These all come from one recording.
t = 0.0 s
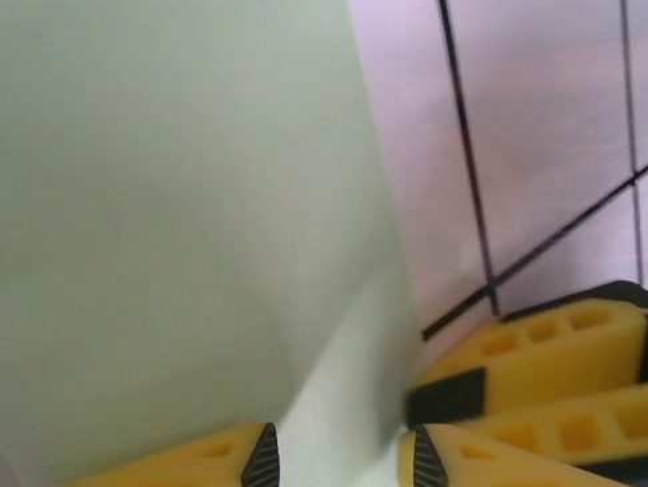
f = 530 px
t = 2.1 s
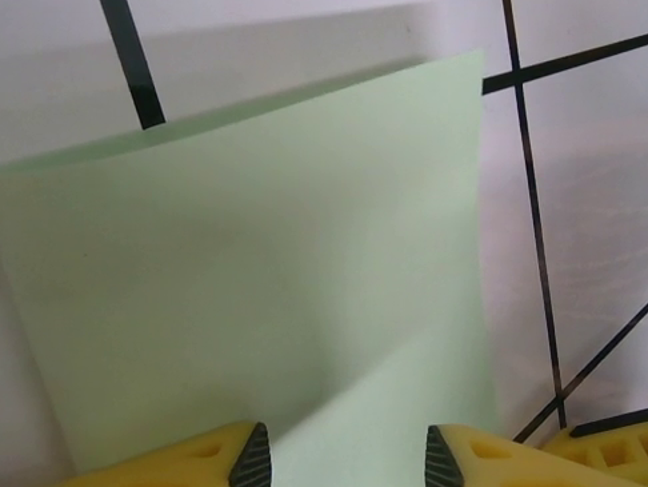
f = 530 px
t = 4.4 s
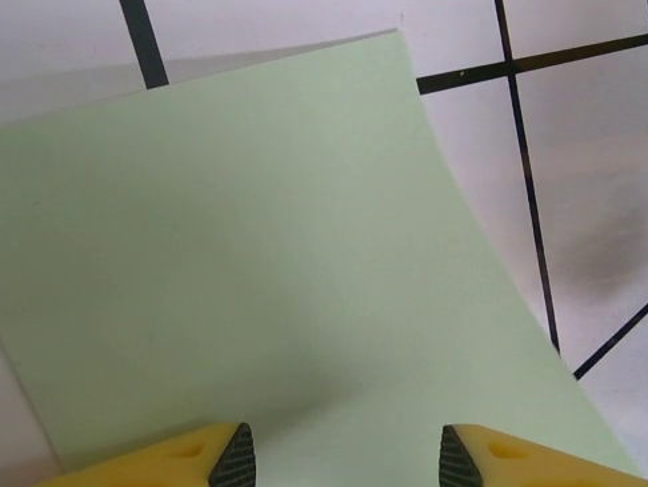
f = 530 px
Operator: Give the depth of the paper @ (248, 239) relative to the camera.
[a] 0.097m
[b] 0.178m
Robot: [a] 0.097m
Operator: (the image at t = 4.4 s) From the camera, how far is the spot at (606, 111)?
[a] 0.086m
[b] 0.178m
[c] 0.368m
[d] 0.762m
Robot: [b] 0.178m
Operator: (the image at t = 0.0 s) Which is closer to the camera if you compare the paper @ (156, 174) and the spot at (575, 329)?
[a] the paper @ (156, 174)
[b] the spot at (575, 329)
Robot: [a] the paper @ (156, 174)
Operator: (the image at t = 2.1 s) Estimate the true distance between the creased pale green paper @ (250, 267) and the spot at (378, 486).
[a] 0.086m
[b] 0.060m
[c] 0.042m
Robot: [b] 0.060m
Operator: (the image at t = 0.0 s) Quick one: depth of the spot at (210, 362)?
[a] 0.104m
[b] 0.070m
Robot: [a] 0.104m
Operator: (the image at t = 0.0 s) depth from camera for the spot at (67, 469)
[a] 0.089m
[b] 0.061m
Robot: [a] 0.089m
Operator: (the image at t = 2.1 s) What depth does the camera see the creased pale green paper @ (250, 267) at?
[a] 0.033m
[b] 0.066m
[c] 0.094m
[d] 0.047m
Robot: [c] 0.094m
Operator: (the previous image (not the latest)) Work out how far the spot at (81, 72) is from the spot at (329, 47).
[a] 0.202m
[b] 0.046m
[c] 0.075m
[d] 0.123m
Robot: [b] 0.046m
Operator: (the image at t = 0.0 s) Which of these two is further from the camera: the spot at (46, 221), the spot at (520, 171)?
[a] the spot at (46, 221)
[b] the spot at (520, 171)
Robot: [b] the spot at (520, 171)
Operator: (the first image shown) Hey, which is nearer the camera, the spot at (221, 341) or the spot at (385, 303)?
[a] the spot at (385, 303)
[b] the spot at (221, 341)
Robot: [b] the spot at (221, 341)
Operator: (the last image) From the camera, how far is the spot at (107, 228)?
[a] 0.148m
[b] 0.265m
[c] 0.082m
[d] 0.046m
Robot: [c] 0.082m
